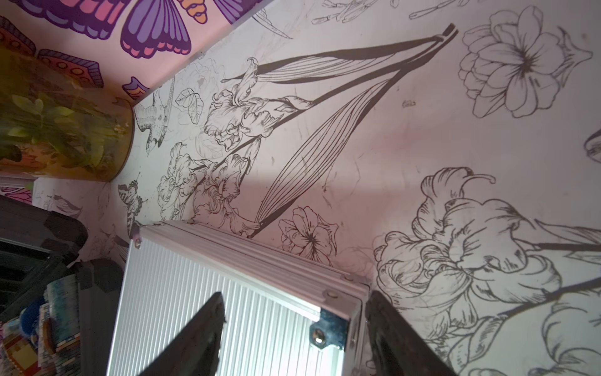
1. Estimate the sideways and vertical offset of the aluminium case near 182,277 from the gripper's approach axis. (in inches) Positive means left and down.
(+3.5, +1.8)
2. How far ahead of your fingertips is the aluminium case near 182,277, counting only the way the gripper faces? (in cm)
5.4
